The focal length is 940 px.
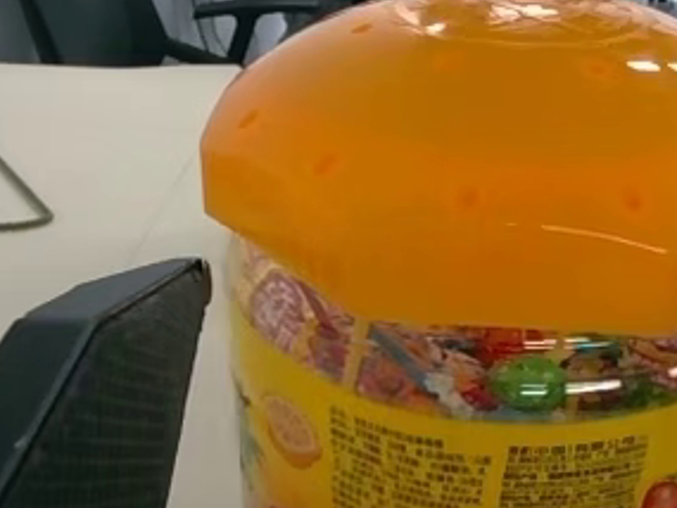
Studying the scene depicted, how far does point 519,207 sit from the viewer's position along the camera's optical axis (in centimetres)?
14.8

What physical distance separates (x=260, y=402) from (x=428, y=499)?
4.3cm

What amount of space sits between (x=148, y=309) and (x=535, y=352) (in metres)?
0.094

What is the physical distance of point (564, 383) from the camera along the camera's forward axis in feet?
0.535

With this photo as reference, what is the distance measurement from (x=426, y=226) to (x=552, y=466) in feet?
0.175

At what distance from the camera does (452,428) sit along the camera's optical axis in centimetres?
17.0

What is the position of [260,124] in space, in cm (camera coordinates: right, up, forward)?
(-1.4, 2.4, 17.8)

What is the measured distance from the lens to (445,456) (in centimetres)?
17.3

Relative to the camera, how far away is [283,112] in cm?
17.6

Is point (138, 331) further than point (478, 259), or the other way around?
point (478, 259)

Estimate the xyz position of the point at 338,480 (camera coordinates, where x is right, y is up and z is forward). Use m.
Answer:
(0.000, -0.045, 0.190)

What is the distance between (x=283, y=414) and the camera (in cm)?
19.4

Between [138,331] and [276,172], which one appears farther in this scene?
[276,172]

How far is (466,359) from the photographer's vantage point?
0.540 feet

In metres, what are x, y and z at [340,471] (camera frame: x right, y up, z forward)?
(0.001, -0.043, 0.188)

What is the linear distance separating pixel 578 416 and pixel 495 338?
0.069 ft

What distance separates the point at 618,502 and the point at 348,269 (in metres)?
0.071

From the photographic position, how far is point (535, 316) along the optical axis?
0.496 ft

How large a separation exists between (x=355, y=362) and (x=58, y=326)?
3.95 inches

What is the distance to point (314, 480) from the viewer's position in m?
0.194
